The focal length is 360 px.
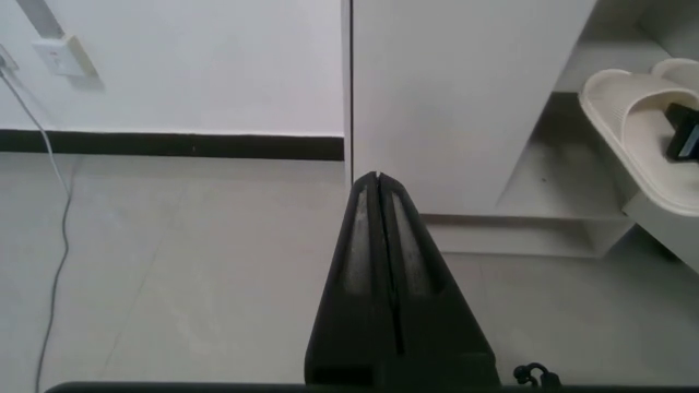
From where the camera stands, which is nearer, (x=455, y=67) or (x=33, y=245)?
(x=455, y=67)

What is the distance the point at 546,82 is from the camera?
1.118 feet

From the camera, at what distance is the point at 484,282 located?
57.5 cm

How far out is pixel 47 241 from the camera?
63.2 cm

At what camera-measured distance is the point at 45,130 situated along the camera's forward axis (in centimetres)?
70.4

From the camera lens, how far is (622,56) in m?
0.45

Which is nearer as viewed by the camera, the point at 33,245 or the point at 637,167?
the point at 637,167

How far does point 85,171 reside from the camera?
0.72 meters

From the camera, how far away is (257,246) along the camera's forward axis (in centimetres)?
61.7

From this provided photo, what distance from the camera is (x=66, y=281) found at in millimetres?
588

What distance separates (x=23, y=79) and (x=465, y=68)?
0.75m

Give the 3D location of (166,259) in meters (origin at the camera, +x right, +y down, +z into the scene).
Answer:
(-0.303, 0.102, 0.606)

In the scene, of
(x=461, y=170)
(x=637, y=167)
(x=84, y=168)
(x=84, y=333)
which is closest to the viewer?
(x=637, y=167)

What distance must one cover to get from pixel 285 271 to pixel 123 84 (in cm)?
43.5

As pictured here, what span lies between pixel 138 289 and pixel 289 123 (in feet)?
1.26

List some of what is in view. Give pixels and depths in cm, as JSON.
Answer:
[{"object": "white slippers", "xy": [628, 103], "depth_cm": 31.7}]

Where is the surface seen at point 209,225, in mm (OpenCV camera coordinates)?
(-243, 46, 641)

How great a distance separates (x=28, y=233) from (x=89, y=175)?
0.14 meters
